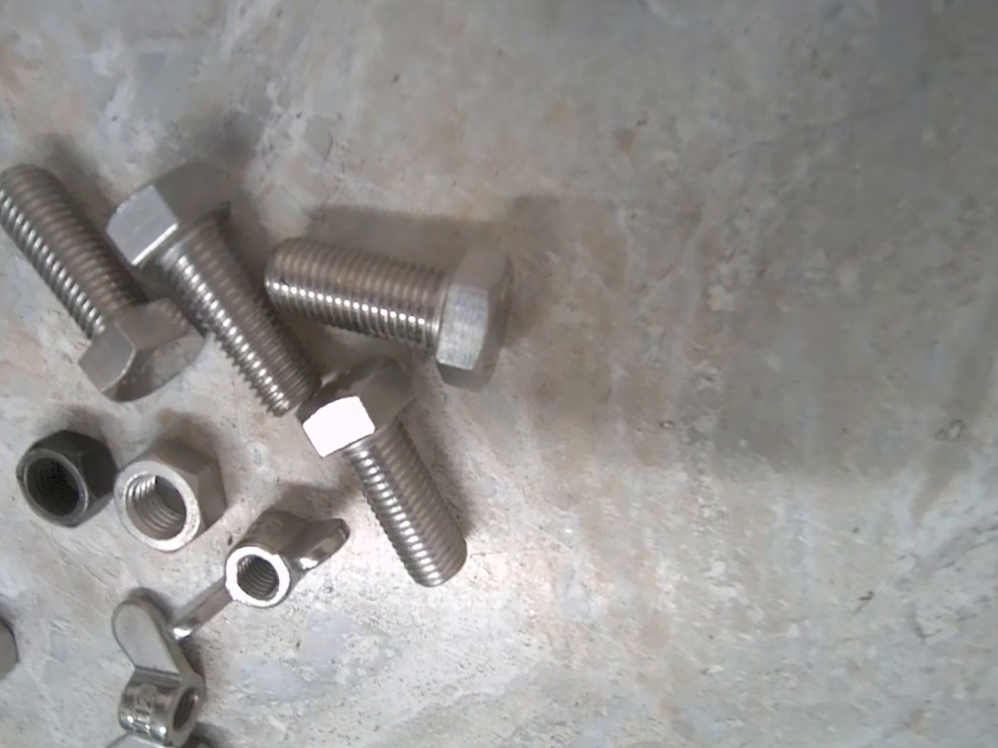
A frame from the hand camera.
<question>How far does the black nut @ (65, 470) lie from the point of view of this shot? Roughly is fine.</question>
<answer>Approx. 16 centimeters.</answer>
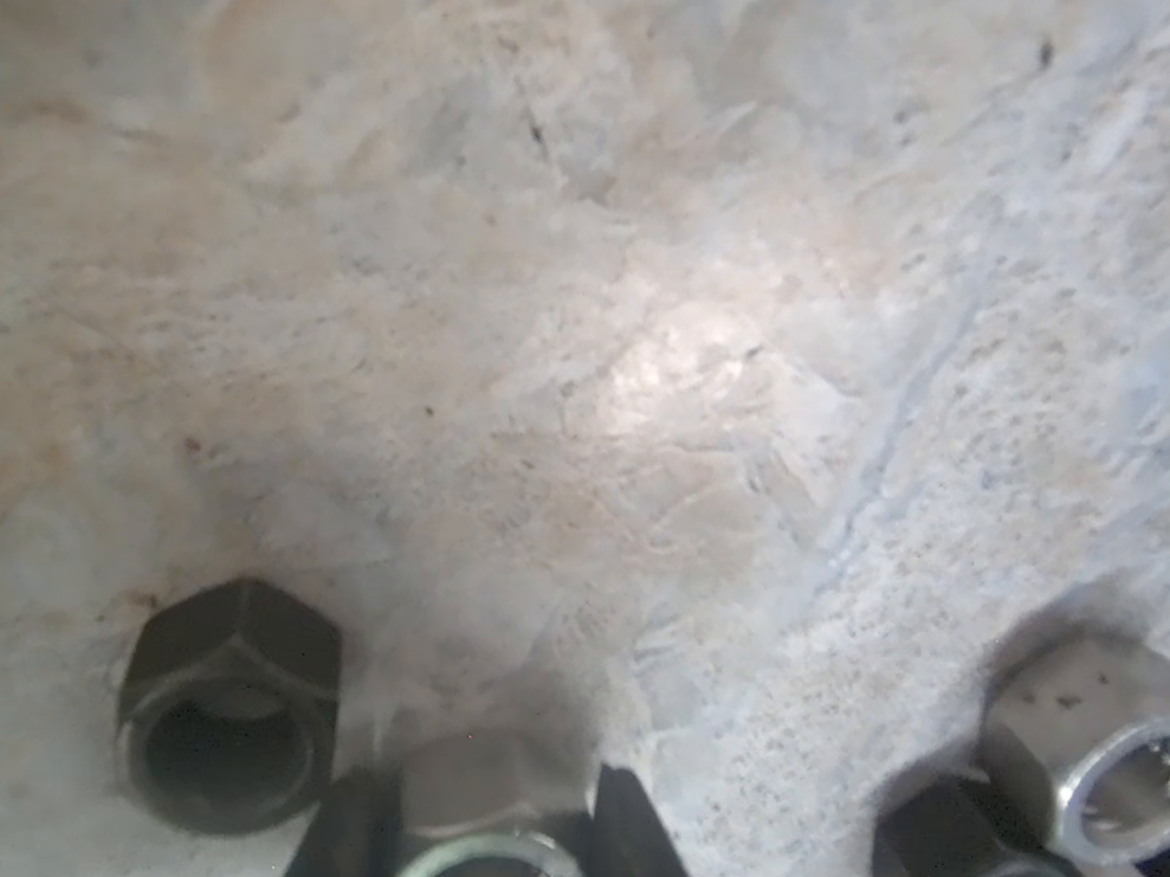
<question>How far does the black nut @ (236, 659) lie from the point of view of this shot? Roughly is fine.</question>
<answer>Approx. 7 centimeters.</answer>
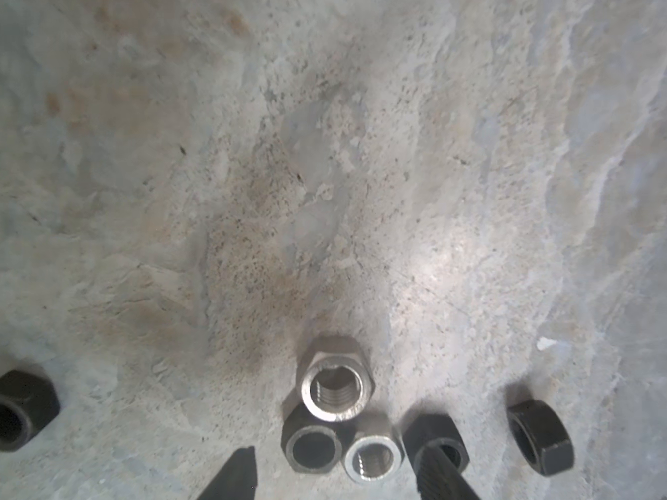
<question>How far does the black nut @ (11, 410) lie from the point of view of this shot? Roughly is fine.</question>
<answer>Approx. 10 centimeters.</answer>
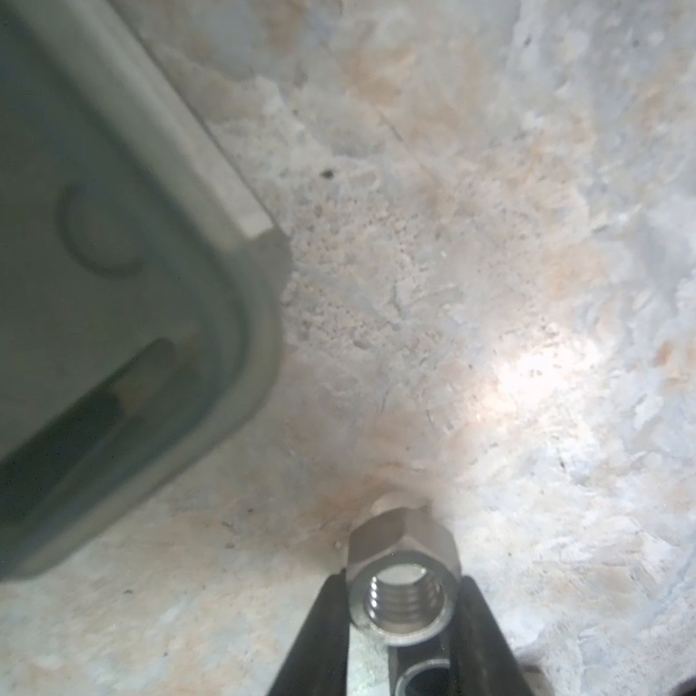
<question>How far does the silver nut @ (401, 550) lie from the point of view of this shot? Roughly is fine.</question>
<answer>Approx. 8 centimeters.</answer>
